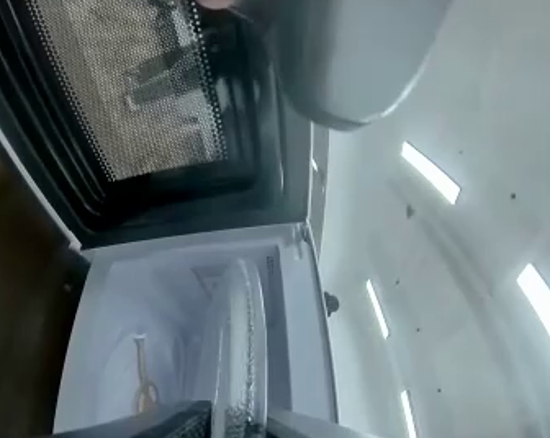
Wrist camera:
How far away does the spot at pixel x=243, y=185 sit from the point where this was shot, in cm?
20.7 centimeters
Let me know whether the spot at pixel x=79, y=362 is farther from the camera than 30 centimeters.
No
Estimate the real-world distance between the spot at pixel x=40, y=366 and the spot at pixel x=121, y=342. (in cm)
9.1 centimeters
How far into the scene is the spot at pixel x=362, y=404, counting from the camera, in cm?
360.3 centimeters
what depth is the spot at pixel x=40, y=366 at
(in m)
0.131 meters
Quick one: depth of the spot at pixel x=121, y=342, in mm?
211 millimeters
